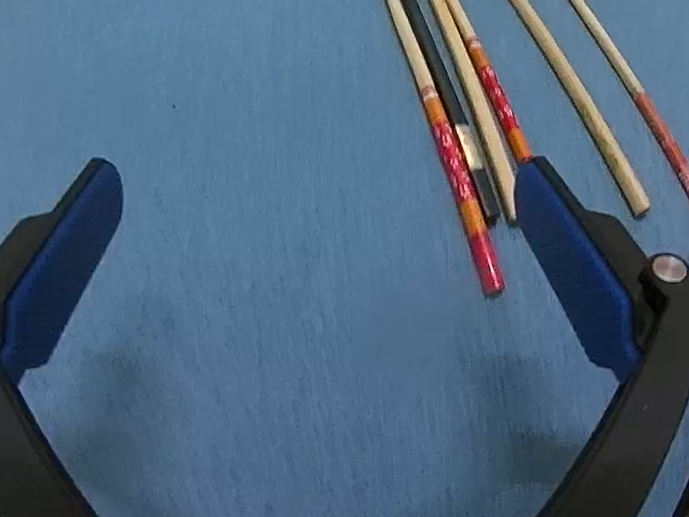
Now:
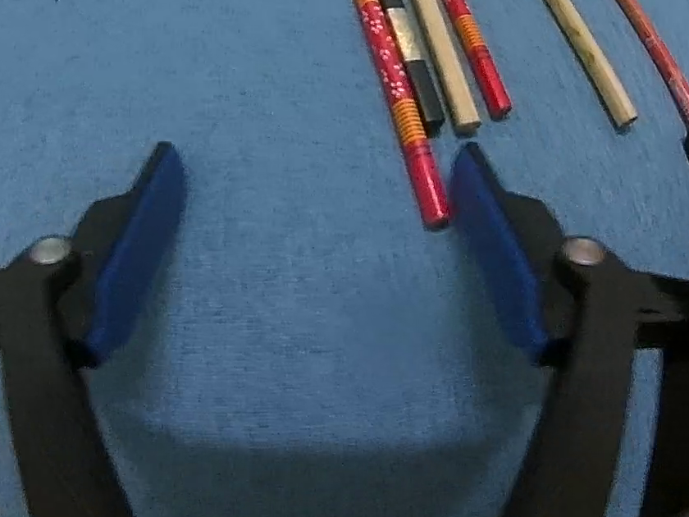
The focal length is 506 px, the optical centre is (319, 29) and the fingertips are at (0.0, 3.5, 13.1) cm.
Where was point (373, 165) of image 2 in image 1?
[446, 249]
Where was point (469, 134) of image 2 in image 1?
[518, 223]
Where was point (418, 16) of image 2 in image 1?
[479, 130]
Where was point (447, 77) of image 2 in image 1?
[501, 180]
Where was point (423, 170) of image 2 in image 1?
[484, 253]
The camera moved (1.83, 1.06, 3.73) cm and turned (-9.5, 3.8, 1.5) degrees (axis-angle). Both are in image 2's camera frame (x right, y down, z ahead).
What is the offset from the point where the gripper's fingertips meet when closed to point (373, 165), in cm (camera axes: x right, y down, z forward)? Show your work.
In image 1: (446, 249)
Lens distortion: too large to triangulate
Depth: about 12.5 cm
Right of the camera: about 1.4 cm
Down from the camera: about 3.5 cm
Offset = (right, down, depth) - fingertips = (1.4, 3.5, 12.5) - (0.0, 3.5, 13.1) = (1.4, 0.0, -0.6) cm
Would closing now pinch that exact spot? yes
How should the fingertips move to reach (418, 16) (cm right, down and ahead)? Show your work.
In image 1: (479, 130)
Lens distortion: too large to triangulate
Depth: about 15.9 cm
Right of the camera = (x - centre x) * depth / focal length = (418 - 319) * 15.9 / 506 = 3.1 cm
Down from the camera = (y - centre y) * depth / focal length = (16 - 29) * 15.9 / 506 = -0.4 cm
Offset = (right, down, depth) - fingertips = (3.1, -0.4, 15.9) - (0.0, 3.5, 13.1) = (3.1, -3.9, 2.8) cm
Would closing now pinch that exact spot? no
